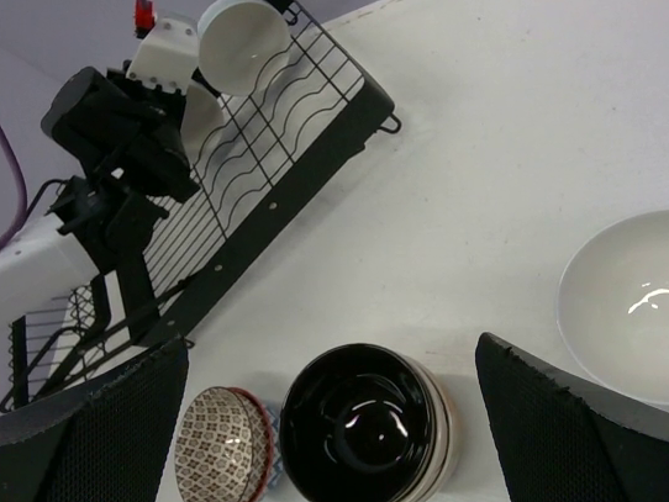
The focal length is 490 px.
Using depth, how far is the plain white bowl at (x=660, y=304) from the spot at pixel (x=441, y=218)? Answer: roughly 18.8 cm
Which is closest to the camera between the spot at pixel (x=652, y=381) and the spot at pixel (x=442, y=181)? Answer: the spot at pixel (x=652, y=381)
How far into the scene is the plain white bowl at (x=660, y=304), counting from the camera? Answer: roughly 32.5 cm
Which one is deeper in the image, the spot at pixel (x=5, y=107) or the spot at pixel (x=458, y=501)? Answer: the spot at pixel (x=5, y=107)
